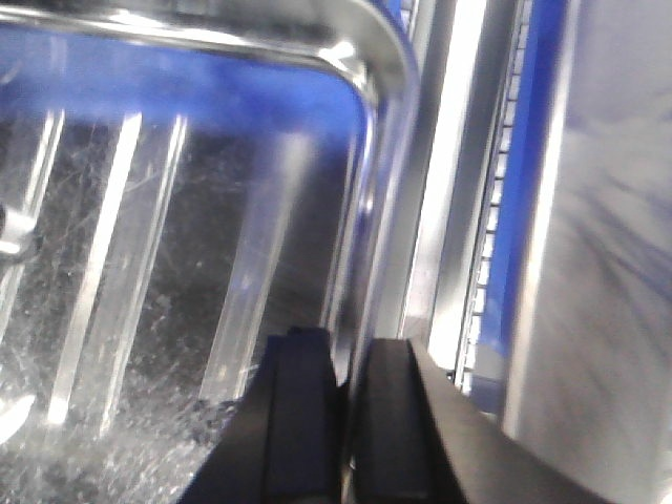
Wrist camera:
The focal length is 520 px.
Can you estimate how far pixel 408,471 is from pixel 47,242 in mm? Roughly is fine. Format: JSON
Answer:
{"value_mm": 160}
Can you estimate how far pixel 34,370 is from pixel 566,62 in mm? Roughly is fine. Format: JSON
Answer:
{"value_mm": 195}
Can you estimate how far pixel 422,425 is from pixel 81,219 in mm? Roughly is fine. Format: JSON
Answer:
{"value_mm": 150}
What's the depth to pixel 81,219 in mm? Roughly is fine. Format: JSON
Answer:
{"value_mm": 188}
the depth at pixel 34,370 in mm? Roughly is fine. Format: JSON
Answer:
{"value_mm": 183}
Tell me if pixel 566,62 is nearer to the camera than 300 millimeters. Format: JSON
Answer:
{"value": true}
quick q: pixel 47,242 under 90 millimeters from the cam? Format: JSON
Answer:
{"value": false}
